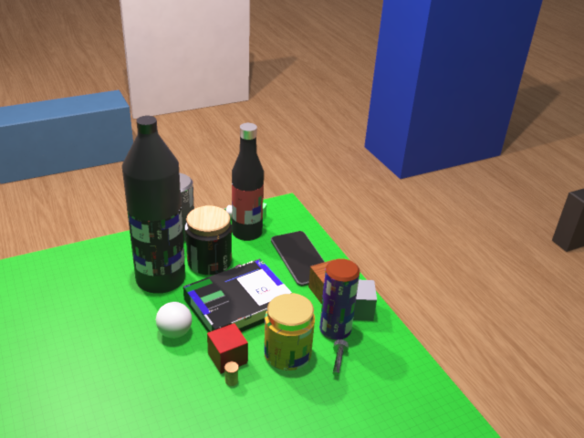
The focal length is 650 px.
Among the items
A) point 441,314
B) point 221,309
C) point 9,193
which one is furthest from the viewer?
point 9,193

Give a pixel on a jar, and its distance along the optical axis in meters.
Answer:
[208, 240], 1.117 meters

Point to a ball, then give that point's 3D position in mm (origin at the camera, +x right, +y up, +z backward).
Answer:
[173, 319], at (-183, -156, -1008)

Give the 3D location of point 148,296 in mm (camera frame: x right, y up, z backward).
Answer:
(-247, -133, -1119)

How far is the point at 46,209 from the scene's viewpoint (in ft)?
7.803

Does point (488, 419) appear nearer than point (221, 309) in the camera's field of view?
No

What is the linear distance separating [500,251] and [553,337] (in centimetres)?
41.6

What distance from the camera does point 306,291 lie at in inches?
45.21

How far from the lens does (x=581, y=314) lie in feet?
6.774

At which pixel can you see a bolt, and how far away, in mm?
(339, 350), 1016 mm

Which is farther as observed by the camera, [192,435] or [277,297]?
[277,297]

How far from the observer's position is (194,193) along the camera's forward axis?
8.227 ft

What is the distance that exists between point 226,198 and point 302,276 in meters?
1.365

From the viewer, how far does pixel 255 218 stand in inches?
48.54

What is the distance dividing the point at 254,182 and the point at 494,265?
4.350ft

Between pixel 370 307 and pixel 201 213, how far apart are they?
1.100ft

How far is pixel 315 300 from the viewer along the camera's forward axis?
1130mm

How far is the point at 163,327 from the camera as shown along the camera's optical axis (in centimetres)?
101.1

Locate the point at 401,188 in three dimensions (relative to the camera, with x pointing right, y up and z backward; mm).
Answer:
(438, 123, -2612)

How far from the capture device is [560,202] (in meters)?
2.589
